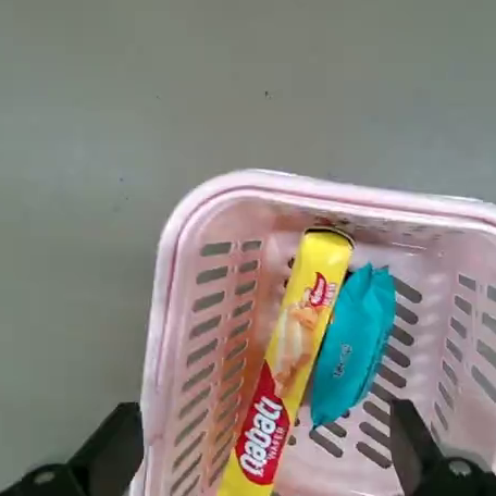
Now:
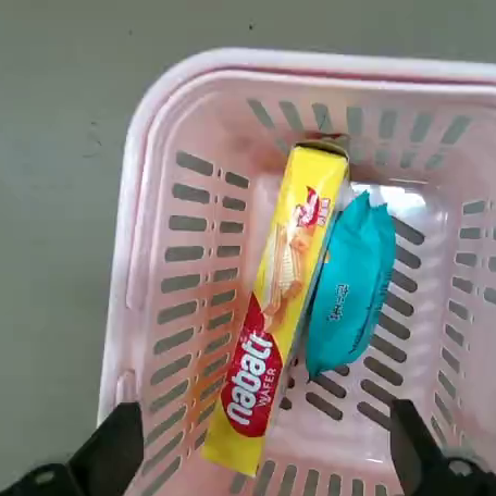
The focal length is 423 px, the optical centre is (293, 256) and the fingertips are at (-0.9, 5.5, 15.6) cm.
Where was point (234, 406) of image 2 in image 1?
[246, 457]
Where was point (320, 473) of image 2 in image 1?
out of view
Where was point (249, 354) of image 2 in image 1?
[261, 414]
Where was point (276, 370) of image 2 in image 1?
[284, 429]
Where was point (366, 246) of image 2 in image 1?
[367, 314]
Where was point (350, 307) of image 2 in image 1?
[352, 366]
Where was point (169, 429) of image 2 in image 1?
[188, 476]
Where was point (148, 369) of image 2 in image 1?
[173, 434]
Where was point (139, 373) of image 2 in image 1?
[166, 439]
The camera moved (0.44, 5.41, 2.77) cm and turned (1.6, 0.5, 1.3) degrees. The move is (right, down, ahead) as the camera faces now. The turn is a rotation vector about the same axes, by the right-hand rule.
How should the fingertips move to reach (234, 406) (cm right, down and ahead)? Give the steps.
In image 1: (246, 457)
Lens distortion: small
Corrected for the turn = (246, 457) rotated by (-1.6, -0.5, -1.3) degrees = (246, 473)
Shift in y = 473 - 406 = 67 px
Pixels from centre = 473 - 256 = 217 px
Depth = (focal length × move down - pixels from centre × move ahead) / shift = (423 × 5.41 - 217 × 2.77) / 67 = (2288.43 - 601.09) / 67 = 1687.34 / 67 = 25.2 cm
Right of the camera = (x - centre x) × depth / focal length = (234 - 293) × 25.2 / 423 = -3.5 cm
Down from the camera = (y - centre y) × depth / focal length = (406 - 256) × 25.2 / 423 = 8.9 cm
Offset = (right, down, depth) - fingertips = (-3.5, 8.9, 25.2) - (-0.9, 5.5, 15.6) = (-2.6, 3.4, 9.6) cm
Is that point where the fingertips would close? no
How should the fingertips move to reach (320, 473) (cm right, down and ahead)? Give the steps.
In image 1: out of view, so can't triangulate
Estimated depth ≈ 31.3 cm
Right of the camera = (x - centre x) × depth / focal length = (320 - 293) × 31.3 / 423 = 2.0 cm
Down from the camera = (y - centre y) × depth / focal length = (473 - 256) × 31.3 / 423 = 16.1 cm
Offset = (right, down, depth) - fingertips = (2.0, 16.1, 31.3) - (-0.9, 5.5, 15.6) = (2.9, 10.6, 15.7) cm
Is that point where the fingertips would close? no
